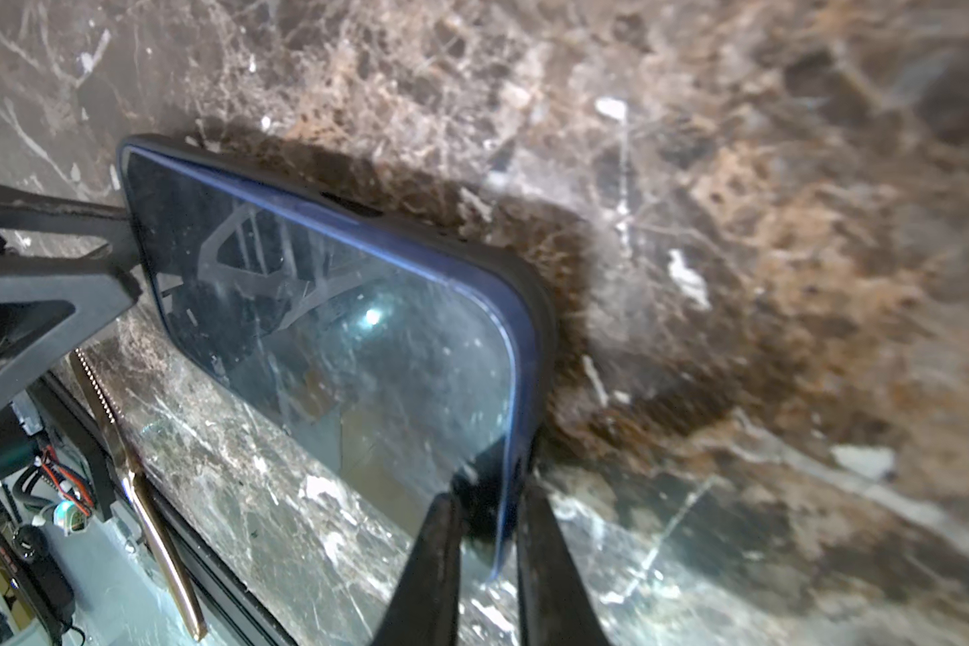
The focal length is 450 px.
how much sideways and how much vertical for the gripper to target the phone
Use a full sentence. The sideways and vertical offset from the gripper's axis to the phone is 21 mm to the left and 34 mm up.
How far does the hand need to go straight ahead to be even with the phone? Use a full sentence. The axial distance from the jaws to the phone is 13 mm.
